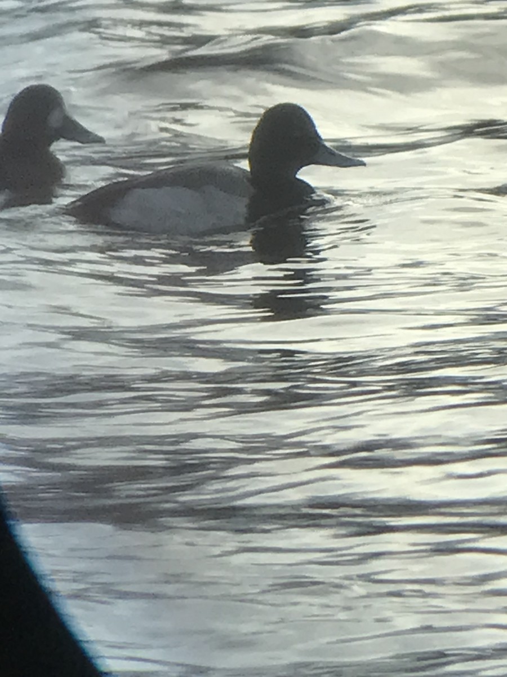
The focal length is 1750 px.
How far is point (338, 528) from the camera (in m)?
1.543
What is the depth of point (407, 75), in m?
1.892
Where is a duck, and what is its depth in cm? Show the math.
Location: (219, 184)
Edges: (77, 219), (361, 159)
Size in the image = sqrt((361 - 77)^2 + (219 - 159)^2) = 290 px
Physical size: about 33.0 cm
Distance from the camera = focal length * physical size / size in the image = 1750 * 33.0 / 290 = 199.1 cm
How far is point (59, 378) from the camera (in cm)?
170.2
